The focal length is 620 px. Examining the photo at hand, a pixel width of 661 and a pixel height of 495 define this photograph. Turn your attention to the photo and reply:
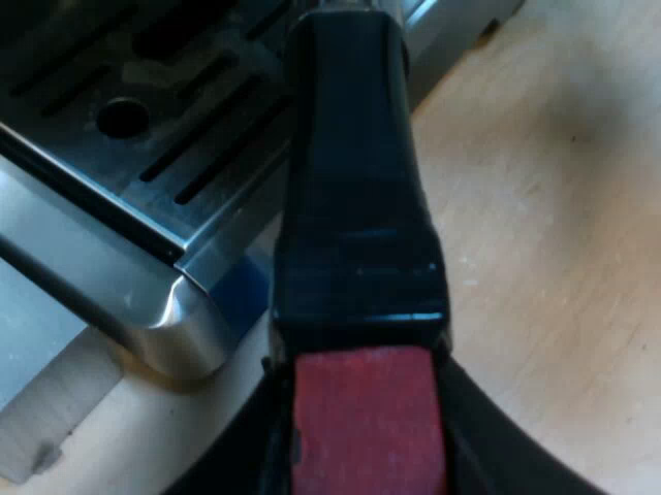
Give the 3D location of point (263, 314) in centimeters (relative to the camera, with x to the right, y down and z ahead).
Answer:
(-3.1, 2.1, 26.0)

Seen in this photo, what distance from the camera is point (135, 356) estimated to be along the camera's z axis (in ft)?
0.770

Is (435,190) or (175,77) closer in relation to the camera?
(175,77)

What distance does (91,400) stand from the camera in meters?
0.232

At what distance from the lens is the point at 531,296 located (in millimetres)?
275

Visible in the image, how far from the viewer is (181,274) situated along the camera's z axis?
0.680 ft

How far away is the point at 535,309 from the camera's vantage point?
0.893ft

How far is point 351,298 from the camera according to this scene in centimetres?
8.5

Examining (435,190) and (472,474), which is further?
(435,190)

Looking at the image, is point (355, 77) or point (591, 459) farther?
point (591, 459)

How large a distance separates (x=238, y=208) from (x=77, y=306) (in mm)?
63

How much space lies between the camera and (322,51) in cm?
11.8

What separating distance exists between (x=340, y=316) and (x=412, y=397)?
14 mm

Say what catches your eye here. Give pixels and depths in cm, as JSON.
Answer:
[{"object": "dark handle", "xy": [357, 186], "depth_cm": 9.8}]

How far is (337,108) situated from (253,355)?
16.2cm

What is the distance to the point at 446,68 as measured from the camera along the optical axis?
30.2 cm

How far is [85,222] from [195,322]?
0.167ft

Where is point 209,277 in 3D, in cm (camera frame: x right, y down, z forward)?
(-4.3, 0.5, 21.0)
